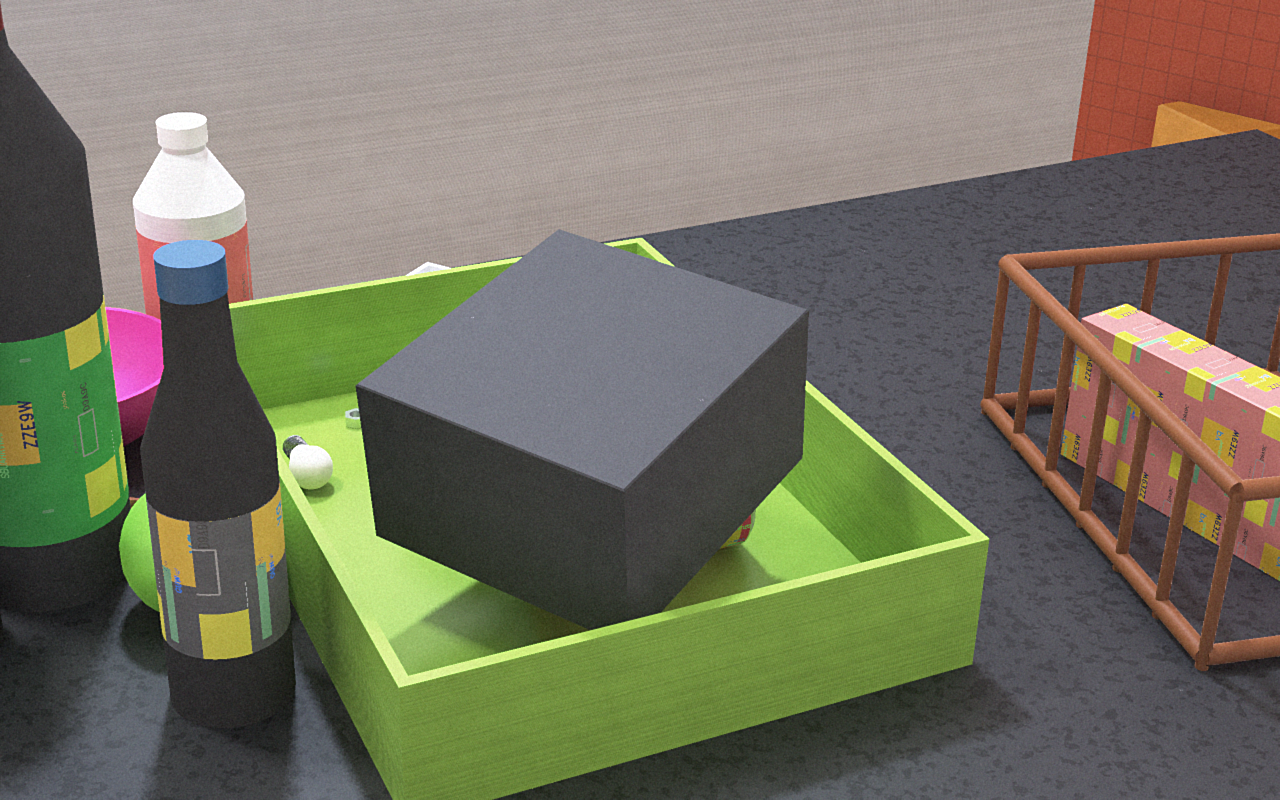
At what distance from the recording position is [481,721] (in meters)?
0.793

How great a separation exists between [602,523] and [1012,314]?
56.2 centimetres

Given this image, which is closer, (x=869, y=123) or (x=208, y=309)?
(x=208, y=309)

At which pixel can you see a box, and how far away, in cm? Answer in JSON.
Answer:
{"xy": [586, 428], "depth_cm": 82.7}

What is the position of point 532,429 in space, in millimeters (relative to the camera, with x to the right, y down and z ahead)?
(-49, 13, 827)

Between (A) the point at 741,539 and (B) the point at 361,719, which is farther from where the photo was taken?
(A) the point at 741,539

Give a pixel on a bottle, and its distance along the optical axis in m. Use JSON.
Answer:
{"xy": [214, 507], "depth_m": 0.799}

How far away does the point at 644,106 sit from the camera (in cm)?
164.3

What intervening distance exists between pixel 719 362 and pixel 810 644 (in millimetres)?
141

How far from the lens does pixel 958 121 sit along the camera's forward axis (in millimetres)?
1815

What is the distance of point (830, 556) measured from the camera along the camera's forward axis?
994mm

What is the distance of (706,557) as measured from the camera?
2.923ft

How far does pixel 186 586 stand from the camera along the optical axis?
82.0 cm

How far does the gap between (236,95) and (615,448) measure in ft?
2.534

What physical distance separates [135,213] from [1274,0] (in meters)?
2.444

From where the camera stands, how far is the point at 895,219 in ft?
4.701

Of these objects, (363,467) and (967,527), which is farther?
(363,467)

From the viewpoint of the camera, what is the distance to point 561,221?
1657mm

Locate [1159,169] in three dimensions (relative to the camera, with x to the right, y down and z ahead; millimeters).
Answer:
(444, -197, 1546)
